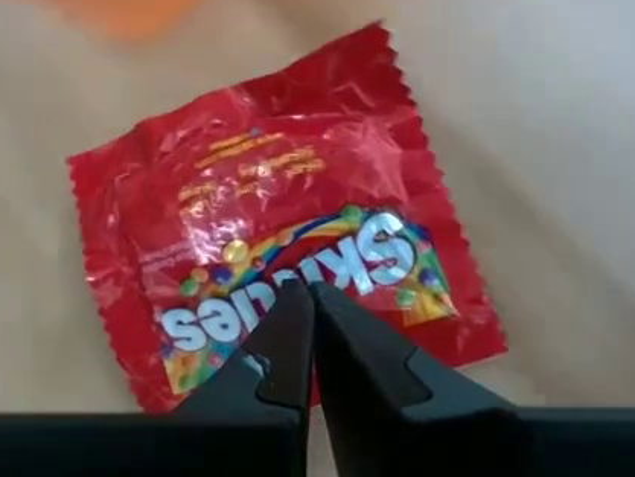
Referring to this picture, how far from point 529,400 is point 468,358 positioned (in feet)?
0.047

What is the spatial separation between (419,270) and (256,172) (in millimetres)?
40

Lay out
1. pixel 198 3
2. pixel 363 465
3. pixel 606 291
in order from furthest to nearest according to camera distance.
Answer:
1. pixel 198 3
2. pixel 606 291
3. pixel 363 465

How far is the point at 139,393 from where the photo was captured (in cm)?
11.1

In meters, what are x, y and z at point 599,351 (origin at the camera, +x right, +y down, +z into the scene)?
(0.053, 0.021, 0.098)

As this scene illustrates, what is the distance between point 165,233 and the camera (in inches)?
4.36

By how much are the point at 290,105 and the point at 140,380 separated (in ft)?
0.233

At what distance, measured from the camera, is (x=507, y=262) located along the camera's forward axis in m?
0.102

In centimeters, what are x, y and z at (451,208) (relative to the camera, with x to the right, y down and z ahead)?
(2.7, -0.6, 10.2)

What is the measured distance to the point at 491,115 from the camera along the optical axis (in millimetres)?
104

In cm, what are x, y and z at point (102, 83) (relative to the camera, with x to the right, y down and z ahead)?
(-5.6, -4.0, 12.3)

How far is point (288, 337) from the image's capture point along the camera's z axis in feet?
0.254

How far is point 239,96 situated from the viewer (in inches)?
4.38

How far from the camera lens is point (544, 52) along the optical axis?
103mm

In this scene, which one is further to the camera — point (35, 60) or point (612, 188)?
point (35, 60)

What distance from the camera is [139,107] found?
120mm

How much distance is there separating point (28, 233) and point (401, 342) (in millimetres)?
102

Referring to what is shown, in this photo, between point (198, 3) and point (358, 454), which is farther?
point (198, 3)

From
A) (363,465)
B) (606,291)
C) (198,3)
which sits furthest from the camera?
(198,3)

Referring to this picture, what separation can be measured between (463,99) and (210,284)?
2.63 inches

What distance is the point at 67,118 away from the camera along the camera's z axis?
12.4 cm

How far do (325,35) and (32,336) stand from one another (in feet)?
0.342
